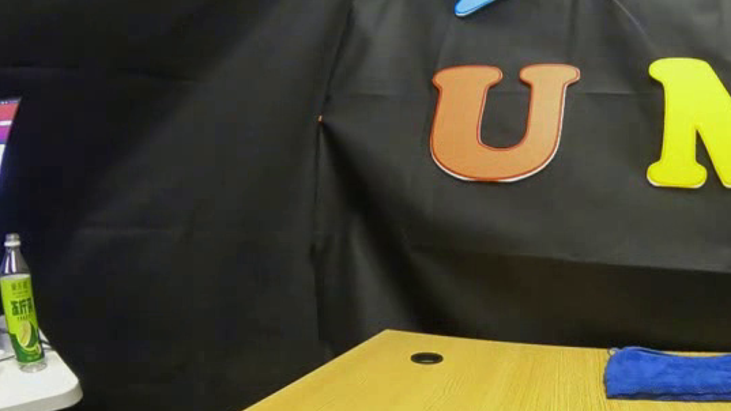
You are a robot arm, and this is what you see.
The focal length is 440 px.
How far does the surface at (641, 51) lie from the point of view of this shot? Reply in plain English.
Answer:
The estimated depth of the surface at (641, 51) from the camera is 706 millimeters.
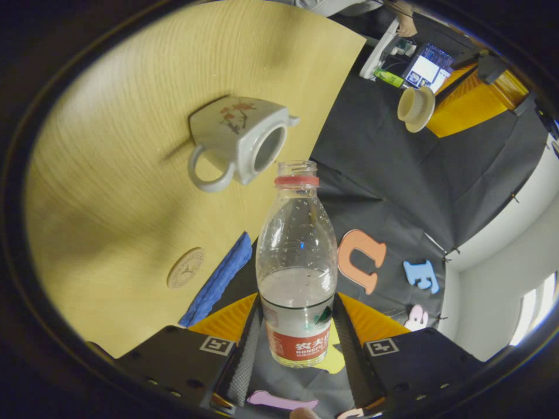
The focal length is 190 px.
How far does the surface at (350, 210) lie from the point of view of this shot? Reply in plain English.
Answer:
The estimated depth of the surface at (350, 210) from the camera is 991 millimeters.
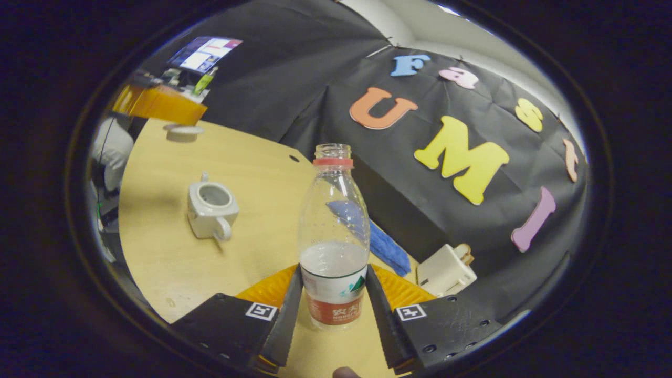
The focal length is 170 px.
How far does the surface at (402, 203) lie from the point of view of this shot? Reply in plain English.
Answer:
The estimated depth of the surface at (402, 203) from the camera is 657 millimeters.
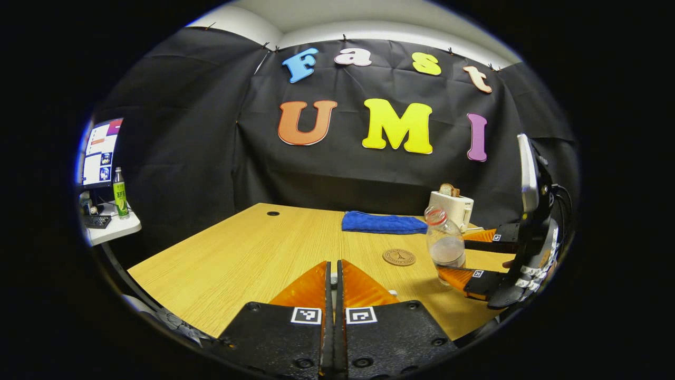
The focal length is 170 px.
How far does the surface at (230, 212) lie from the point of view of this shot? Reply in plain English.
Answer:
The estimated depth of the surface at (230, 212) from the camera is 797 millimeters.
